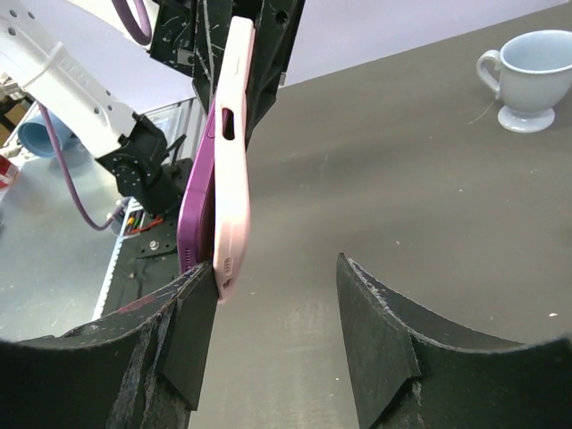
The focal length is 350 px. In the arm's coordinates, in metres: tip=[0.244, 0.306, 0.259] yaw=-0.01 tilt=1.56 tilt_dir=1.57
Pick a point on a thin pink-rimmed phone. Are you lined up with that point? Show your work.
Thin pink-rimmed phone: pixel (231, 174)
Spot straight below the gripper: (277, 264)
Offset right in the image: about -0.005 m
Offset up in the image: about 0.012 m
Image right, in the arm's axes = (cos(yaw), sin(yaw)) = (cos(-0.01), sin(-0.01)) = (1.000, -0.010)
Image up, in the arm's axes = (-sin(yaw), cos(yaw)) = (0.010, 1.000)
Move = offset right * image right + offset up * image up = -0.005 * (1.000, -0.010) + 0.012 * (0.010, 1.000) = (-0.005, 0.012) m
Target = tip + move = (0.244, 0.306) + (-0.005, 0.012) = (0.239, 0.318) m
Distance to move = sqrt((-0.005)^2 + 0.012^2) = 0.013 m
Lined up (within 0.02 m)? 0.013 < 0.02, so yes
